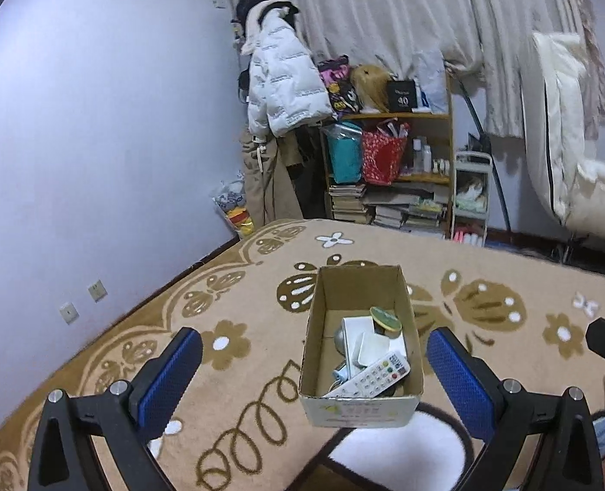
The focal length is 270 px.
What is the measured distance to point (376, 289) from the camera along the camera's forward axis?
462mm

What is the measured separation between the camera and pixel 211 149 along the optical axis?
145.0 cm

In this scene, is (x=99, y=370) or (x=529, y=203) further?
(x=529, y=203)

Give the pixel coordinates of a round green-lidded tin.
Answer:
(386, 318)

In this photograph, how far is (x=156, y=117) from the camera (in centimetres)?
113.9

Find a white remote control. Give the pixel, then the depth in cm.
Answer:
(377, 374), 31.2 cm

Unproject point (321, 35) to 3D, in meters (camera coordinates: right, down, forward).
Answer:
(0.089, -1.198, 1.176)

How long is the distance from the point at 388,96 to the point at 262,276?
103.7cm

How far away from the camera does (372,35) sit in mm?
1068

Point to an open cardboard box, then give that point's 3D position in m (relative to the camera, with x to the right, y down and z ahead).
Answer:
(358, 413), at (0.064, 0.200, 0.267)

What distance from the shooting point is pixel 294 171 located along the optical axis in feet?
4.95

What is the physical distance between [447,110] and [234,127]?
1.23 meters

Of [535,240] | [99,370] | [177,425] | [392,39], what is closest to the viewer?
[177,425]

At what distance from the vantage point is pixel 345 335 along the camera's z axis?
1.216ft

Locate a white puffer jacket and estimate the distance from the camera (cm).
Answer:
[280,87], 99.2 cm

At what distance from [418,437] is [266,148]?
4.479 ft

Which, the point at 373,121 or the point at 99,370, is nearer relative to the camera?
the point at 99,370

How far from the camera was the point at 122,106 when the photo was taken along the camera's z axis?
970mm

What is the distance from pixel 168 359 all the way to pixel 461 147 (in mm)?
1549

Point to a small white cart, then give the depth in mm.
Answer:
(470, 203), 1078 mm

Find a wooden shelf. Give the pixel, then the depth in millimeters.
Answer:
(423, 178), 1185 millimeters

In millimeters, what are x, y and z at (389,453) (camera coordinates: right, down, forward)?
(109, 269, 254)

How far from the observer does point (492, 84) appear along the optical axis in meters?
0.86
